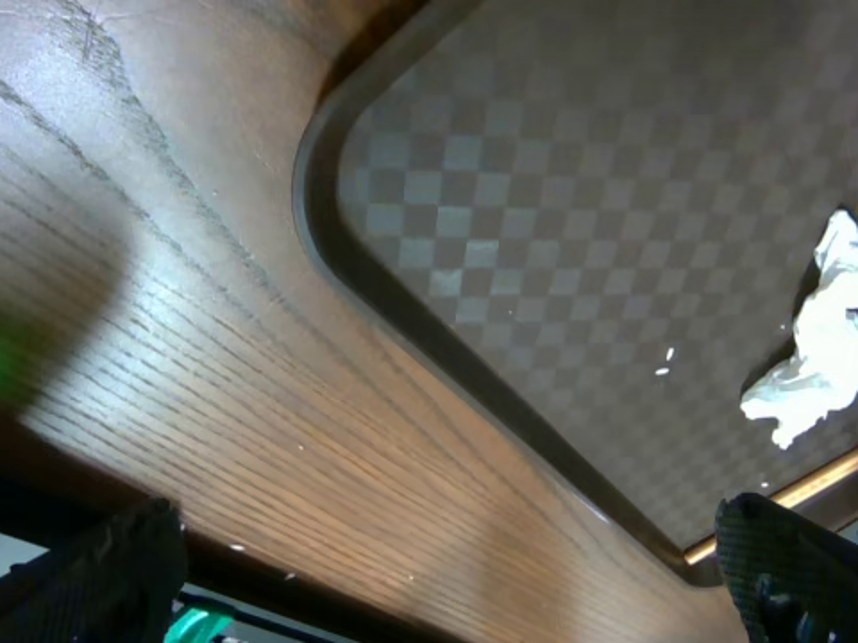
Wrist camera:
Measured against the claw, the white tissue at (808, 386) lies right.
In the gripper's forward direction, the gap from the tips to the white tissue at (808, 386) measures 0.175 m.
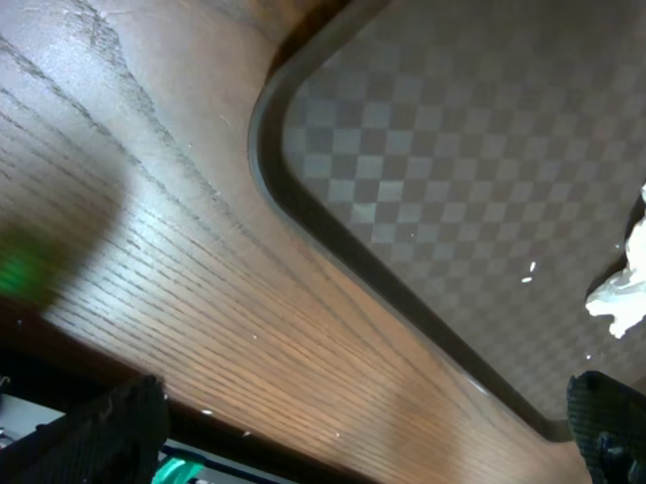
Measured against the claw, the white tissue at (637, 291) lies right.
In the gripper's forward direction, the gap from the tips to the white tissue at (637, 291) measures 0.173 m.
